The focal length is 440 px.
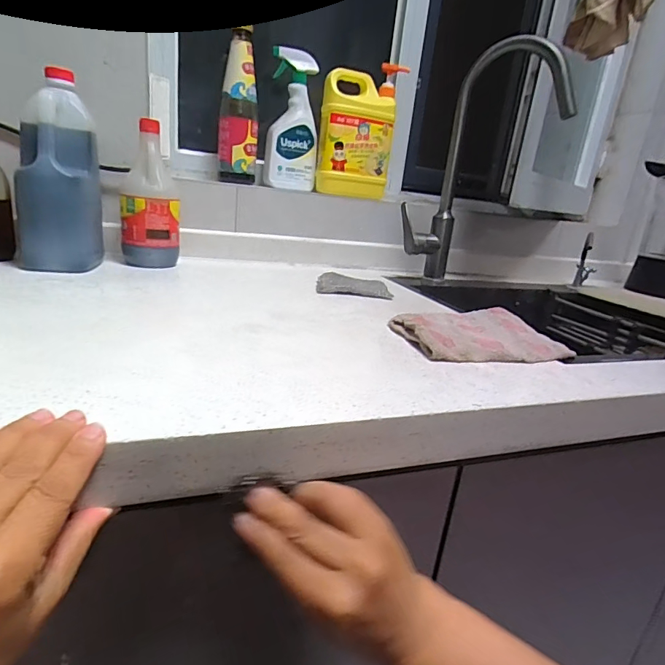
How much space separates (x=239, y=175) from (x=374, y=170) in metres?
0.272

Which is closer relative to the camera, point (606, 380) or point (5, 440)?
point (5, 440)

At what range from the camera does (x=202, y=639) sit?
0.458 metres

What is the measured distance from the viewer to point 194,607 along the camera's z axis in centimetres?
46.7

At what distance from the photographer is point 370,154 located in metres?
0.879

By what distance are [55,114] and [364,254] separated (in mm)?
564

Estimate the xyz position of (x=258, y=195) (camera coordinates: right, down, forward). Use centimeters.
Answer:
(-14.0, -26.1, 82.9)

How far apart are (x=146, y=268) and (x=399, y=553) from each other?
1.888 feet

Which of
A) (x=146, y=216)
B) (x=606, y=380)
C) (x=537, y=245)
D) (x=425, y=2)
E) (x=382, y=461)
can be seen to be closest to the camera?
(x=382, y=461)

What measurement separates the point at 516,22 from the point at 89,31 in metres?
0.724

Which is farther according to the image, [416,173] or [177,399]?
[416,173]

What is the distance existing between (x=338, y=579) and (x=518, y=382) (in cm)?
25.6

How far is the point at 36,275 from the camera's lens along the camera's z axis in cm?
56.5

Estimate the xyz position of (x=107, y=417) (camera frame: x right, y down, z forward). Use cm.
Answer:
(-14.0, 5.3, 27.1)

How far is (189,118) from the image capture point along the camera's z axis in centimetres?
86.7

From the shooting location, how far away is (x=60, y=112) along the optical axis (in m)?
0.575

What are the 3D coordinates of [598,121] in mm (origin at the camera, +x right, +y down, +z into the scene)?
(708, -562, 1165)

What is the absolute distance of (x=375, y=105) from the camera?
866 millimetres

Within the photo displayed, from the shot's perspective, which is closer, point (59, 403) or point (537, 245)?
point (59, 403)

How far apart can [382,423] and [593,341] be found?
2.453ft

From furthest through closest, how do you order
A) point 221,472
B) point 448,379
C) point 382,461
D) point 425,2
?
point 425,2 > point 448,379 > point 382,461 > point 221,472

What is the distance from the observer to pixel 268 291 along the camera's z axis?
653 millimetres

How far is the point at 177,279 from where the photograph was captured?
0.645 meters
